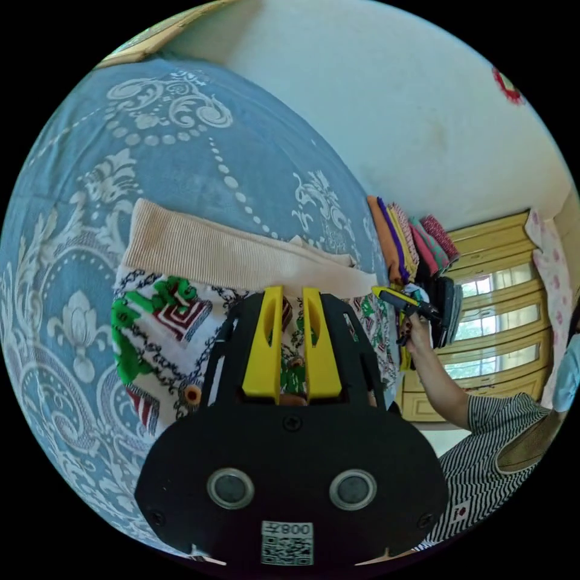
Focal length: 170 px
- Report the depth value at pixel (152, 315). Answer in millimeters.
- That's 113 mm.
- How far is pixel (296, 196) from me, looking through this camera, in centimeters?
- Around 32.8 cm.
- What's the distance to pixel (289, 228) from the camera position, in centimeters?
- About 29.2 cm from the camera.
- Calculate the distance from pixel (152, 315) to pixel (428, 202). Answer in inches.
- Approximately 66.7 in.
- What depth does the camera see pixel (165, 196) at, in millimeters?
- Looks like 143 mm.
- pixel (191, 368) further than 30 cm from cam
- no
